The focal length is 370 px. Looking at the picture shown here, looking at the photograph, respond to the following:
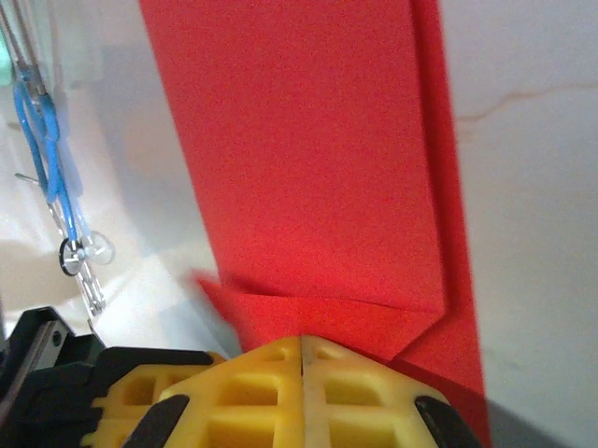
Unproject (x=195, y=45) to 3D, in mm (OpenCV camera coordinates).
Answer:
(-29, -51, 105)

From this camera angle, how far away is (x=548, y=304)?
5.4cm

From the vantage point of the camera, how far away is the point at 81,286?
20.78 inches

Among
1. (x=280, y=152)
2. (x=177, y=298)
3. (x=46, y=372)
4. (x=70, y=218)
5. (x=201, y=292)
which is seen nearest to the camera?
(x=280, y=152)

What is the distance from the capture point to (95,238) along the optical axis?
35.0cm

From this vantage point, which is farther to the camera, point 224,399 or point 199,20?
point 199,20

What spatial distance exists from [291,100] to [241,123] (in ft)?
0.075

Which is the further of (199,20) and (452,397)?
(199,20)

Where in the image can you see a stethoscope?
(47, 159)

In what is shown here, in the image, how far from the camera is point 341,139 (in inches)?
2.90

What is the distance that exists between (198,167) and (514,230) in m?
0.101

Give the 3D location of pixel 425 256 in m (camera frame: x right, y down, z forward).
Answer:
(0.023, 0.006, 0.067)

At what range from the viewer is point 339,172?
0.251 feet

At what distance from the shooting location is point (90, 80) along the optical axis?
7.87 inches

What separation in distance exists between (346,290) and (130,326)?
1.072 feet

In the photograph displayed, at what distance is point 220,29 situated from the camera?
93mm

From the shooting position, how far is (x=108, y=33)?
156 mm
